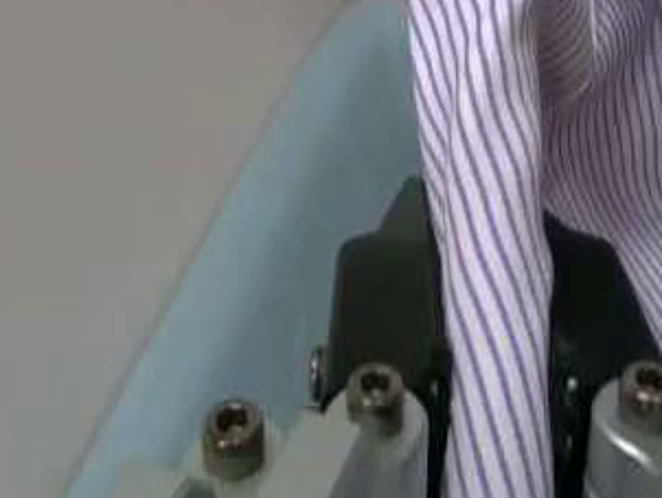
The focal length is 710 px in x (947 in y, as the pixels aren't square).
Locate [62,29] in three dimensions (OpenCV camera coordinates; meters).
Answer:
(-0.262, -0.162, 0.719)

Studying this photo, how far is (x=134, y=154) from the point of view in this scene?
0.749 m

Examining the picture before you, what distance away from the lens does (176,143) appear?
79.2 centimetres

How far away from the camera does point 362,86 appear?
1.014 metres

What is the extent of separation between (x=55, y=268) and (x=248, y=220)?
233 millimetres

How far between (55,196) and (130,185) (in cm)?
7.9

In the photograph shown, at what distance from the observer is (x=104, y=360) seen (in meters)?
0.679

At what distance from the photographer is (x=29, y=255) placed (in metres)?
0.650

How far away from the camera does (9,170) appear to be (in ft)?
2.150

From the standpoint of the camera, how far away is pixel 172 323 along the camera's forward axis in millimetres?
734

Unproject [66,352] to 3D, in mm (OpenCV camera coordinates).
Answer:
(-233, 69, 656)

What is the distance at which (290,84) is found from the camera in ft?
3.158

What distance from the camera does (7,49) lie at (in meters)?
0.676

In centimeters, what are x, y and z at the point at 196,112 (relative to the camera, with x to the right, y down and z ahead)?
(-15.1, -11.6, 82.2)
